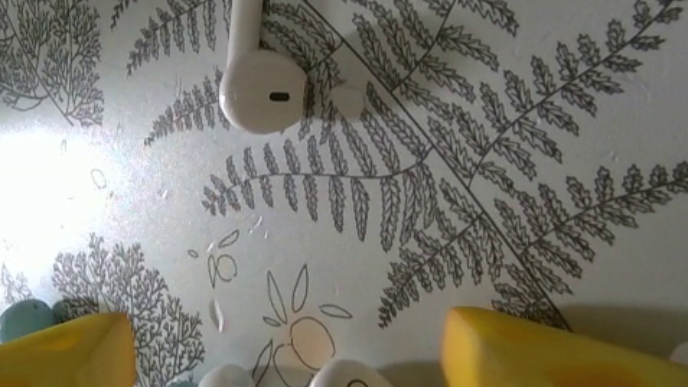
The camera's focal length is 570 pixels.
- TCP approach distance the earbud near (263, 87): 0.026 metres
